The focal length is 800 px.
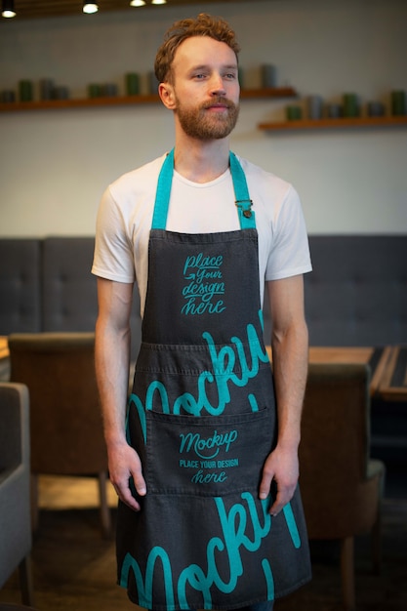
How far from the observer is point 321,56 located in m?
4.54

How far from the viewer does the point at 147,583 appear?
1.66 m

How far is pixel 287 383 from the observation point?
172cm

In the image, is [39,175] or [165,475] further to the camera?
[39,175]

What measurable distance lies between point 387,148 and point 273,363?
306 centimetres

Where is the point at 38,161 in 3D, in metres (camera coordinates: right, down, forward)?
(-1.04, -0.91, 5.08)

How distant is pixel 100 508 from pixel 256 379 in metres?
1.95

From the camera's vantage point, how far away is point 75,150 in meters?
5.00

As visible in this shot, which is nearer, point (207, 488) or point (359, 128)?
point (207, 488)

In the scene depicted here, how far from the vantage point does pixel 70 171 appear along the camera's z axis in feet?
16.5

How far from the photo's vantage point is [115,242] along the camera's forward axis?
1.72 meters

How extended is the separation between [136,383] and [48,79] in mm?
3664

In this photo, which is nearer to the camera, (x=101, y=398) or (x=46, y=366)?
(x=101, y=398)

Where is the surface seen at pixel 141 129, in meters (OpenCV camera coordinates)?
(-0.38, -1.07, 4.89)

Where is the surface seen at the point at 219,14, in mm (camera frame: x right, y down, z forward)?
(90, -1685, 4641)

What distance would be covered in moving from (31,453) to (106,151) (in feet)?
7.63

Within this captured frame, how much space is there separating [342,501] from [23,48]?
12.0ft

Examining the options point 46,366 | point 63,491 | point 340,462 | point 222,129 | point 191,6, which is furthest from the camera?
point 191,6

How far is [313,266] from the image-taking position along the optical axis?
14.6ft

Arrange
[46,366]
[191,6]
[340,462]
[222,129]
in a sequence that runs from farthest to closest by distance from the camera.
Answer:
[191,6]
[46,366]
[340,462]
[222,129]

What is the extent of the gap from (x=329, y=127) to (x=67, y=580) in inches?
113

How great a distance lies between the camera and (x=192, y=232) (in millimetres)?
1680

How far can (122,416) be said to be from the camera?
172 cm
